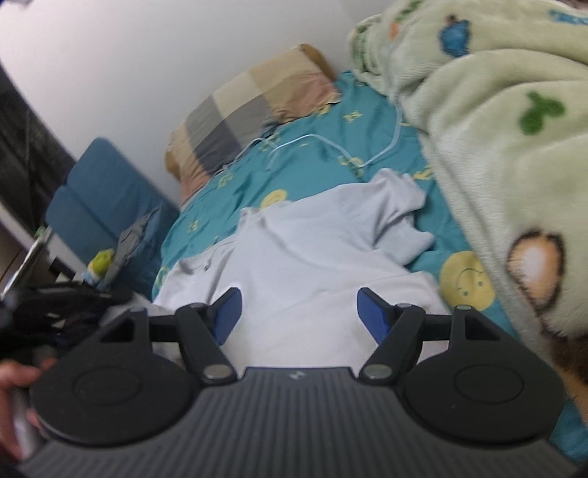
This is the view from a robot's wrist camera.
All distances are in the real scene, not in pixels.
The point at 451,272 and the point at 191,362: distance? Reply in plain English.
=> distance from the point at 451,272 to the point at 191,362 is roughly 27.5 centimeters
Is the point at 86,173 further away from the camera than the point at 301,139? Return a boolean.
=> true
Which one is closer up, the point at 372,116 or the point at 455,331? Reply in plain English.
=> Of the point at 372,116 and the point at 455,331, the one in front from the camera's view is the point at 455,331.
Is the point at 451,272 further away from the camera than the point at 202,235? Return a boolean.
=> false
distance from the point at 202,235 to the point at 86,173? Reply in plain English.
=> The distance from the point at 202,235 to the point at 86,173 is 104.7 centimeters.
